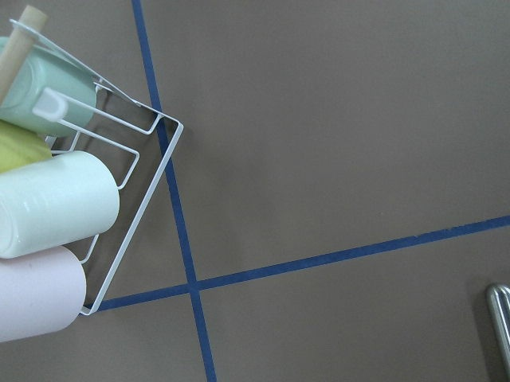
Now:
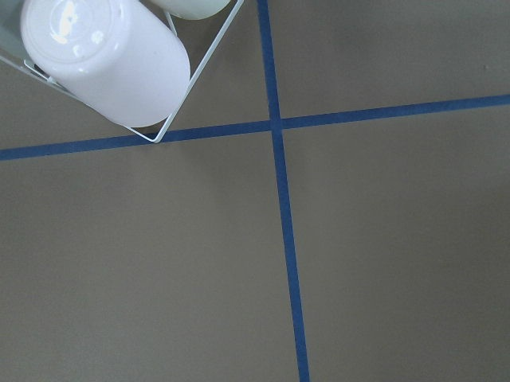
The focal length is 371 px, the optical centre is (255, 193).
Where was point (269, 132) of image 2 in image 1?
[188, 294]
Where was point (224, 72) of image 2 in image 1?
[146, 246]
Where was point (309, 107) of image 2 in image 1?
[221, 269]
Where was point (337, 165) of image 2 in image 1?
[251, 319]
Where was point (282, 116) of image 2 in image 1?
[198, 279]
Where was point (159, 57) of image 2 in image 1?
[38, 302]
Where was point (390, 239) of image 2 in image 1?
out of view
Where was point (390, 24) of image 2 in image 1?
[285, 187]
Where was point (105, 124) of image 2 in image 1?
hidden
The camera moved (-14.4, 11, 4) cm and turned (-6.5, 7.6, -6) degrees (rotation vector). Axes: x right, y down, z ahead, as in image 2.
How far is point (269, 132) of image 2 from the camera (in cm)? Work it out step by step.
Match in image 1: (188, 294)
Lens distortion: small
With the camera's turn undone = (188, 294) rotated by (6.5, -7.6, 6) degrees = (130, 243)
Disparity in x = 130 - 269 = -139 px
Pixels from centre = 130 - 255 = -125 px
Depth = (focal length * move right - pixels from centre * move ahead) / disparity = (371 * (-14.4) - (-125) * 4) / (-139) = (-5342.4 - (-500)) / (-139) = -4842.4 / (-139) = 34.8 cm
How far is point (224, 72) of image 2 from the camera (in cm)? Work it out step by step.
Match in image 1: (146, 246)
Lens distortion: small
With the camera's turn undone = (146, 246) rotated by (6.5, -7.6, 6) degrees = (88, 190)
Disparity in x = 88 - 224 = -136 px
Pixels from centre = 88 - 255 = -167 px
Depth = (focal length * move right - pixels from centre * move ahead) / disparity = (371 * (-14.4) - (-167) * 4) / (-136) = (-5342.4 - (-668)) / (-136) = -4674.4 / (-136) = 34.4 cm
